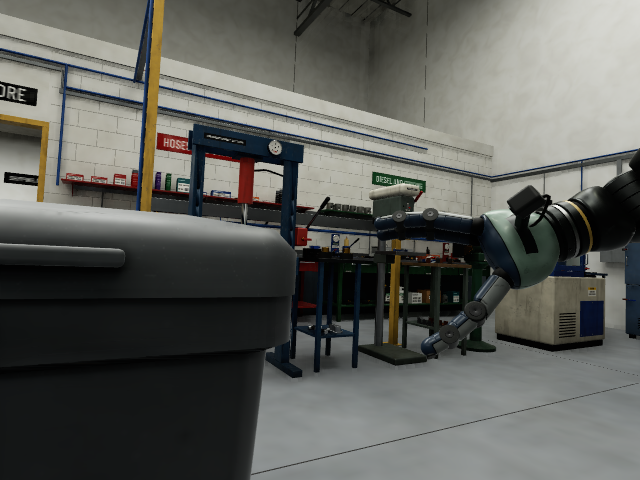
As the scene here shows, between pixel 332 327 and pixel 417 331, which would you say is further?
pixel 417 331

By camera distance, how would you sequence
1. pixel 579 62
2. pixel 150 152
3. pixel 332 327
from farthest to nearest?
pixel 579 62
pixel 332 327
pixel 150 152

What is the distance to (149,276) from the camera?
11.04 inches

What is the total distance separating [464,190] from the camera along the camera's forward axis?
763.2 centimetres

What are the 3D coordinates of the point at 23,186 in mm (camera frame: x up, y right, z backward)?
(1078, -5976, -7910)

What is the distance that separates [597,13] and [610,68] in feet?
3.363

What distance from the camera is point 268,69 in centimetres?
1054.5

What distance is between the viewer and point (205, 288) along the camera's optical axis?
0.299 m

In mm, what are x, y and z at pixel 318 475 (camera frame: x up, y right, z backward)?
(-928, -6, -1547)

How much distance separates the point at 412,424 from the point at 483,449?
369mm

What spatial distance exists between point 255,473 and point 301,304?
382.2cm

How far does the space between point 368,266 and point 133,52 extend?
409.9 cm

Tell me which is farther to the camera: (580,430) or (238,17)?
(238,17)

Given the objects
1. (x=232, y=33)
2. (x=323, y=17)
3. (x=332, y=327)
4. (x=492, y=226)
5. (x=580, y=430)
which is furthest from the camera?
(x=323, y=17)

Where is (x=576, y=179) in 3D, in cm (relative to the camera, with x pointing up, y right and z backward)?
(101.3, 429.6, -657.3)

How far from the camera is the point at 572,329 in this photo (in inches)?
165.79

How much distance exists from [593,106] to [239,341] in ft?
26.005

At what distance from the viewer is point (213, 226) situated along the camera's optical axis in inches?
12.64

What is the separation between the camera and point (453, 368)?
10.630 feet

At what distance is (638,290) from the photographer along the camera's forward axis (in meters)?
5.071

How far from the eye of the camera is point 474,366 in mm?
3335

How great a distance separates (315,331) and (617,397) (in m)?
2.119
